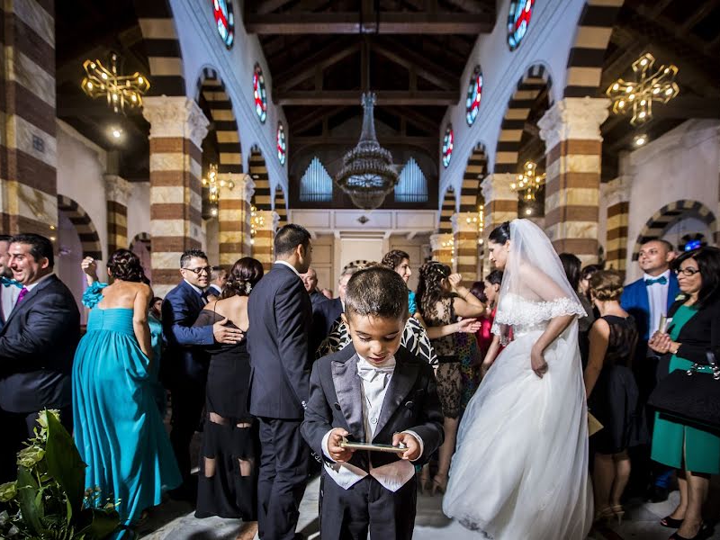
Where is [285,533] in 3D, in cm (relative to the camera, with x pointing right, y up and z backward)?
(-40, -140, -204)

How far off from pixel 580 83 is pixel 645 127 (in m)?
4.99

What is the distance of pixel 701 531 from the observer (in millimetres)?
2231

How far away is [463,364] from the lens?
3.03 metres

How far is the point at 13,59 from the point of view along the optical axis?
287cm

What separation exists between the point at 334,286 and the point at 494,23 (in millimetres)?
12698

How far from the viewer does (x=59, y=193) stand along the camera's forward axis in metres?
9.24

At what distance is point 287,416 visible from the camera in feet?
6.71

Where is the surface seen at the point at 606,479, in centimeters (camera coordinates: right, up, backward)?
(153, -130, -242)

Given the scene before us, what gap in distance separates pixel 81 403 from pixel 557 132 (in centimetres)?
642

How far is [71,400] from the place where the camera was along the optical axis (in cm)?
226

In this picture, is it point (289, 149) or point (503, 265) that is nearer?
point (503, 265)

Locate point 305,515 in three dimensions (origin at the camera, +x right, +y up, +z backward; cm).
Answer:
(-35, -159, -249)

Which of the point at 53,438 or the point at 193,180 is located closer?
the point at 53,438

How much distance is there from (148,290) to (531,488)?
2.45m

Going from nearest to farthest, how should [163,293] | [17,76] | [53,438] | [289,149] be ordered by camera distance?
[53,438]
[17,76]
[163,293]
[289,149]

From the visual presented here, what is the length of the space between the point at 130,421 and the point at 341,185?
9.29m

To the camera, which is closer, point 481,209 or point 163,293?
point 163,293

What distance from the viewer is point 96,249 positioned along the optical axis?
10.6 metres

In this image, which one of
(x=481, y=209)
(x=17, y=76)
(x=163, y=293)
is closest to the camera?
(x=17, y=76)

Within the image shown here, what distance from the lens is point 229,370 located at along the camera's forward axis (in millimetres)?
2407

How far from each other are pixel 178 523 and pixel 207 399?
2.56 ft

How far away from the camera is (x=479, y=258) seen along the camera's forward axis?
11.9m
